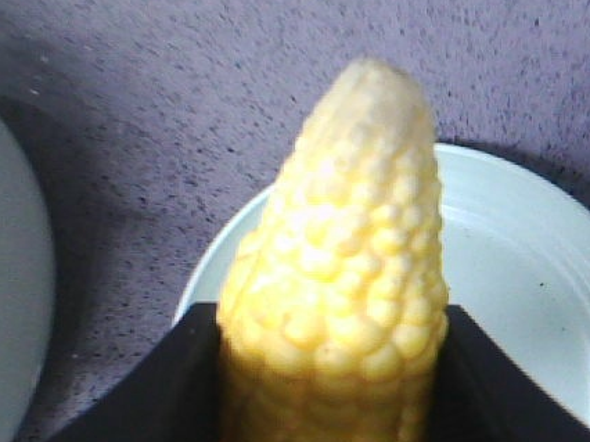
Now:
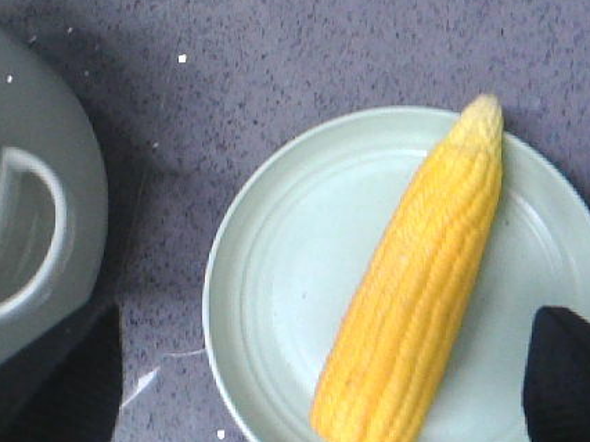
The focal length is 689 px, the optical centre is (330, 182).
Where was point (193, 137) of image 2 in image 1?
[157, 171]
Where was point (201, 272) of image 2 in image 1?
hidden
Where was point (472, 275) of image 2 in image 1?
hidden
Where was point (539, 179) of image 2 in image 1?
[583, 233]
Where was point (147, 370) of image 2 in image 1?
out of view
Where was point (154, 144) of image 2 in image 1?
[113, 180]
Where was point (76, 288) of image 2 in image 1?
[12, 379]
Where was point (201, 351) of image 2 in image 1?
hidden
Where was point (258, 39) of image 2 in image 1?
[231, 43]
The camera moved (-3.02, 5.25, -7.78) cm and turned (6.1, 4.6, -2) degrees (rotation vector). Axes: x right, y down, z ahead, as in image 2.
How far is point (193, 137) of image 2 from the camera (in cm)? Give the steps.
In image 1: (157, 171)
Lens distortion: small
With the camera's turn undone = (157, 171) rotated by (-6.1, -4.6, 2) degrees = (95, 238)
Parallax in y = 238 - 137 = 101 px
Pixels from centre = 238 - 182 = 56 px
Depth = (focal length * move down - pixels from centre * move ahead) / parallax = (689 * 5.25 - 56 * (-7.78)) / 101 = (3617.25 - (-435.68)) / 101 = 4052.93 / 101 = 40.1 cm
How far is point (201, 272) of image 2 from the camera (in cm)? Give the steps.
In image 1: hidden, so can't triangulate
Depth by eye: about 38.0 cm
